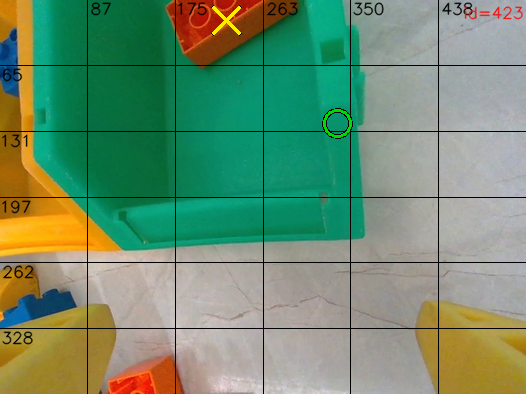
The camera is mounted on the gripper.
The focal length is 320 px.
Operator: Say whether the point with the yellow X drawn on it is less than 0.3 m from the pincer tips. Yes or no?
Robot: yes
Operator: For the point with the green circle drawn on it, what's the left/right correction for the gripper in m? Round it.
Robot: 0.02 m right
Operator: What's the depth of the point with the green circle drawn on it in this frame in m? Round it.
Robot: 0.09 m
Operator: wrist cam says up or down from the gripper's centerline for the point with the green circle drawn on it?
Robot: up
